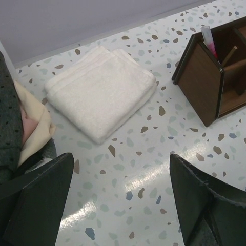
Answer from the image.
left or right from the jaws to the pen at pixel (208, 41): right
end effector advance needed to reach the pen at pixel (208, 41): 23.2 cm
